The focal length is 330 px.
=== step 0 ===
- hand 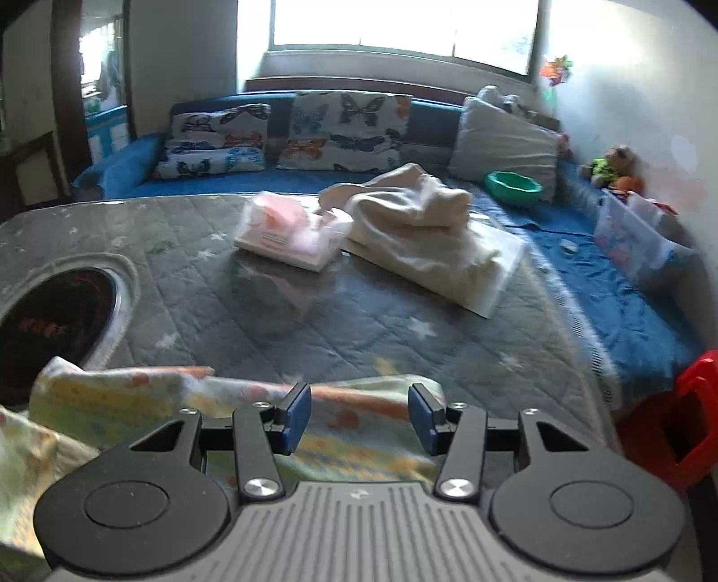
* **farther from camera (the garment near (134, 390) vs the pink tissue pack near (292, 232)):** pink tissue pack
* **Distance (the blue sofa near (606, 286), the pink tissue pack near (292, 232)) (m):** 1.12
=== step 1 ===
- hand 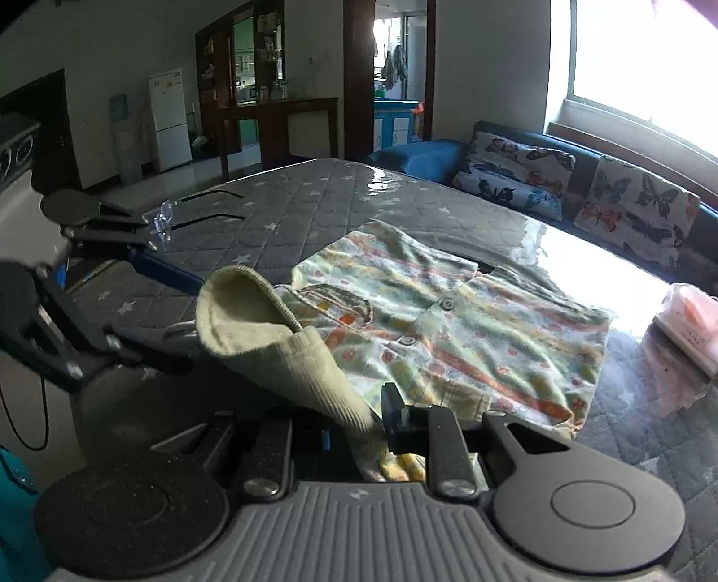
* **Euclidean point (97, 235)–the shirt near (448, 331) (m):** 0.29
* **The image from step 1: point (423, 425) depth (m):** 0.09
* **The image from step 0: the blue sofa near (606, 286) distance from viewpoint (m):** 0.94
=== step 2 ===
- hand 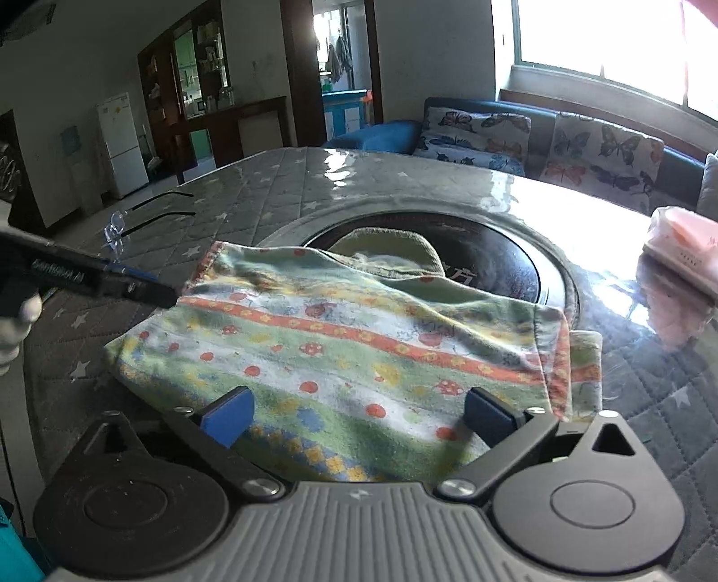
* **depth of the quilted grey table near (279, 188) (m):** 0.49
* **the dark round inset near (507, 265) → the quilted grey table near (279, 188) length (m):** 0.37
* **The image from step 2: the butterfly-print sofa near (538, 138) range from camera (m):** 1.39
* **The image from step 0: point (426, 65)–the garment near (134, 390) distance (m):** 2.56
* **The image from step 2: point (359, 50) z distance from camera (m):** 3.22
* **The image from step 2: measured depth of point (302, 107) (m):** 2.41
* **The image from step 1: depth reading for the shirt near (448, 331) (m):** 0.30
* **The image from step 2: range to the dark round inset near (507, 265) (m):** 0.28
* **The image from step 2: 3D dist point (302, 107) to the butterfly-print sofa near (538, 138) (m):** 1.93
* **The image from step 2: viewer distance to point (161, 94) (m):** 3.20
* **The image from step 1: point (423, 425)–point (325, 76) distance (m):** 3.08
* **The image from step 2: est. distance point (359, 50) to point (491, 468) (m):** 4.55
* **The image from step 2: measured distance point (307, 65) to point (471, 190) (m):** 2.63
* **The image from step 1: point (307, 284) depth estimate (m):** 0.35
